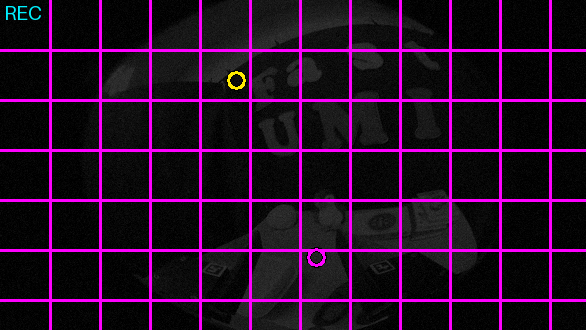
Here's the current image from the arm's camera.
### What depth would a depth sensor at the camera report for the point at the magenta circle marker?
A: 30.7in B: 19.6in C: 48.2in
B

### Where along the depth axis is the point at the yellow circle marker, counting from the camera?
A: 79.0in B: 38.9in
B

